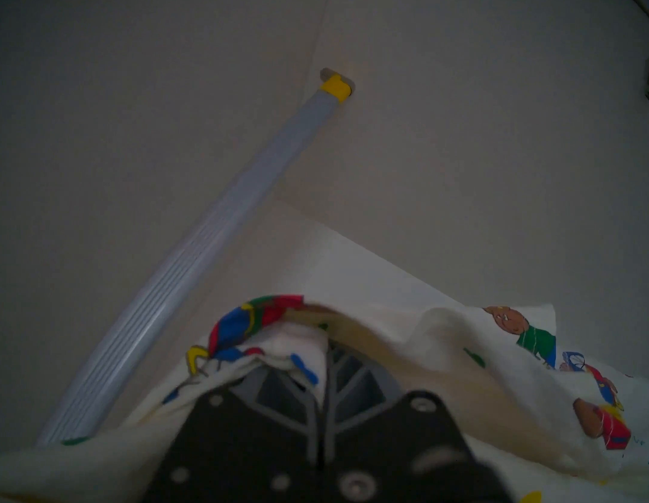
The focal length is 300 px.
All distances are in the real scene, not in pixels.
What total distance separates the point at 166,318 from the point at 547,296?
560 millimetres

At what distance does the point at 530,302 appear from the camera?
1.596ft

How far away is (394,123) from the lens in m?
0.354

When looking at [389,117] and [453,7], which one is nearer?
[453,7]

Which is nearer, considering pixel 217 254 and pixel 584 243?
pixel 217 254

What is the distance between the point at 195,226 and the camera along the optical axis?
20.7 cm

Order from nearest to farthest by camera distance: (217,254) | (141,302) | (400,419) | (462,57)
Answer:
(400,419) < (141,302) < (217,254) < (462,57)

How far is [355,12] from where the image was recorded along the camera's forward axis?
0.898 feet

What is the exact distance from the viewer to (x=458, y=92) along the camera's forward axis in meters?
0.295

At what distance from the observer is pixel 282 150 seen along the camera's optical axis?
0.866ft

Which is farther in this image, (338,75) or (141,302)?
(338,75)

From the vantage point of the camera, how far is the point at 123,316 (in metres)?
0.165

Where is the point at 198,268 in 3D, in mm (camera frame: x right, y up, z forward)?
(-86, -11, 195)

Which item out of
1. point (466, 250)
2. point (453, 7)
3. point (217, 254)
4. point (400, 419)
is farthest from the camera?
point (466, 250)

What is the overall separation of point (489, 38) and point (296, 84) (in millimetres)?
209

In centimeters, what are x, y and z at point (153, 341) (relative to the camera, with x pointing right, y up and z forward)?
(-10.5, -5.5, 17.0)

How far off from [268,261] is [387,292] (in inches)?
8.83

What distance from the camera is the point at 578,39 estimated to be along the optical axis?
20.0cm

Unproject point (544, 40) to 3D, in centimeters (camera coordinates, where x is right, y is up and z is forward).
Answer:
(20.1, 19.4, 21.8)

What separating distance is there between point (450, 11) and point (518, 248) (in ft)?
1.083

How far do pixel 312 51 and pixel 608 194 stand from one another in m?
0.387

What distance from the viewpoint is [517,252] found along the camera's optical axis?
42.0 cm

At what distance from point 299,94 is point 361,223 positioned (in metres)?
0.238
